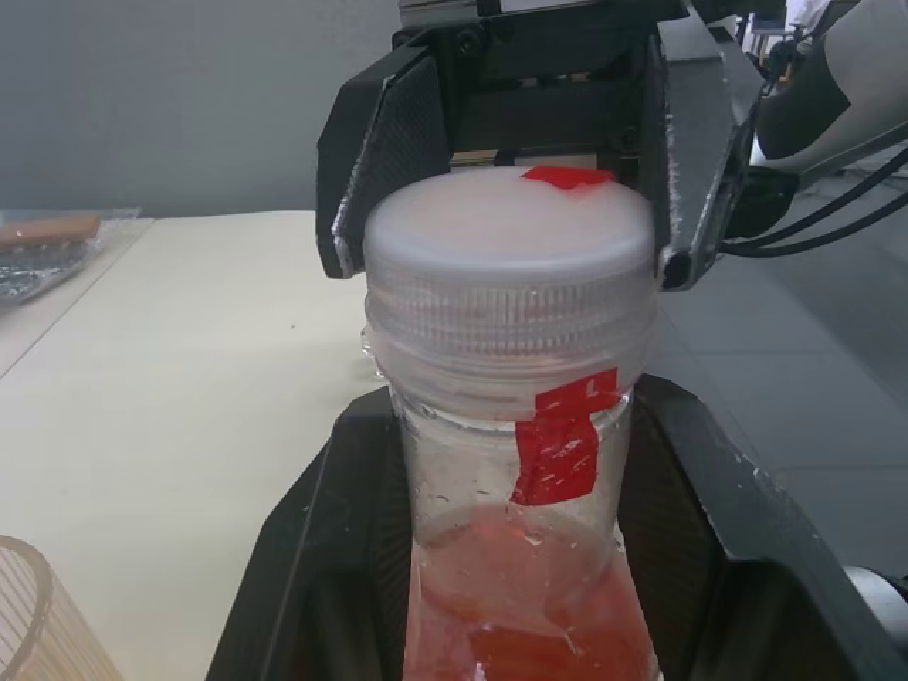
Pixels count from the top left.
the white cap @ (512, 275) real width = 1.3 in
